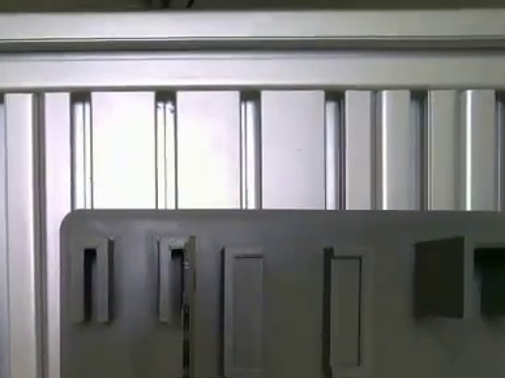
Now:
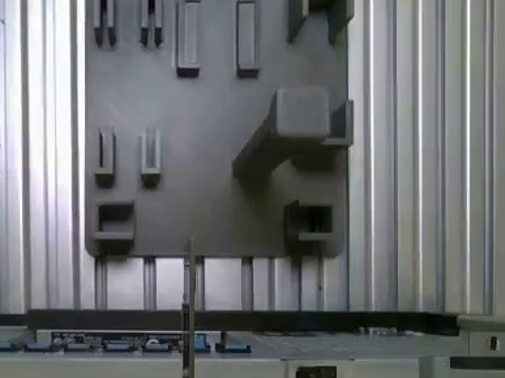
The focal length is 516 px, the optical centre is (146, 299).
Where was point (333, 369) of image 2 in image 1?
out of view
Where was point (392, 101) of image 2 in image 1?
out of view
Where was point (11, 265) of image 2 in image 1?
out of view
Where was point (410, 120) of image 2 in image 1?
out of view
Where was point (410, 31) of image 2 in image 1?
out of view
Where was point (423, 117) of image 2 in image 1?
out of view
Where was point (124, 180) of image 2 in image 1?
out of view
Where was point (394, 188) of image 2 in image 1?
out of view
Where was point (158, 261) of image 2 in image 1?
out of view
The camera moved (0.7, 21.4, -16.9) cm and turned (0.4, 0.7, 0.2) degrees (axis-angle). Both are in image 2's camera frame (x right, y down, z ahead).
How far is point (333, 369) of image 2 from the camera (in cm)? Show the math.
Match in image 1: out of view, so can't triangulate
Depth by eye ≈ 24.6 cm
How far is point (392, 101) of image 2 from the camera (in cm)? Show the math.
Match in image 1: out of view, so can't triangulate
Depth by eye ≈ 41.5 cm
